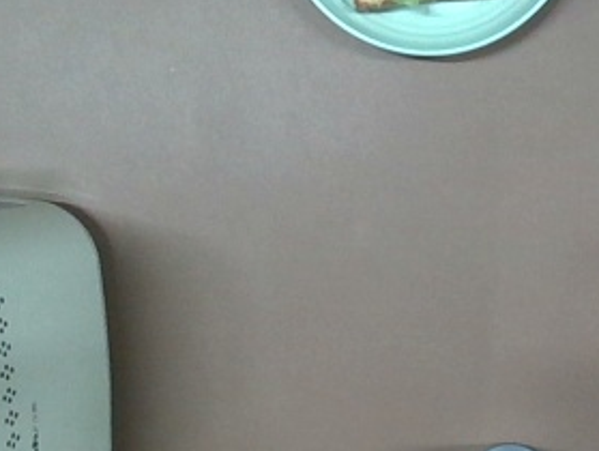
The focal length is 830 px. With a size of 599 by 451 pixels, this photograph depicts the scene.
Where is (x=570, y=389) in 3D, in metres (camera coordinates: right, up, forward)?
(0.193, -0.118, 0.570)

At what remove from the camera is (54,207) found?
0.610m

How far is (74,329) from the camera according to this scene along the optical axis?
570 mm

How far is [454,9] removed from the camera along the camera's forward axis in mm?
555

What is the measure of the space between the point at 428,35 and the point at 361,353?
0.226 meters

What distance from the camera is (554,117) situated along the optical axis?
0.556 m

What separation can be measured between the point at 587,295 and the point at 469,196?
10.9 cm

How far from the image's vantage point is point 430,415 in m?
0.593

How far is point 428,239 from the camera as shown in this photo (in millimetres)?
582

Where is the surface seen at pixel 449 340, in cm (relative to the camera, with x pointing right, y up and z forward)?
(10.7, -8.2, 58.5)

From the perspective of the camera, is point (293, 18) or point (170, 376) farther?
point (170, 376)

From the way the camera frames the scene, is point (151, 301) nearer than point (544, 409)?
No

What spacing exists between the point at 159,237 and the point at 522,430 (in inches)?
11.64

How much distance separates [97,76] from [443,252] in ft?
0.878

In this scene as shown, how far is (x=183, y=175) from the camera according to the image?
24.20 inches

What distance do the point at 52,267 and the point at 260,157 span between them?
15.3 centimetres

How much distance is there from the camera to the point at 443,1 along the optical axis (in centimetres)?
55.5

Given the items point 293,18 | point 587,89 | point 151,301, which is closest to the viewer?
point 587,89

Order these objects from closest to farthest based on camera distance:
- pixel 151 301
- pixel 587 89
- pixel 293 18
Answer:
pixel 587 89 < pixel 293 18 < pixel 151 301

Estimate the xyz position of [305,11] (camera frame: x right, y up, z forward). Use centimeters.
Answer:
(0.7, 14.3, 58.6)

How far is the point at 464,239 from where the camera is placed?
22.71 inches

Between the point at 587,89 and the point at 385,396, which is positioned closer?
the point at 587,89

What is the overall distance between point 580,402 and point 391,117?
0.244 m
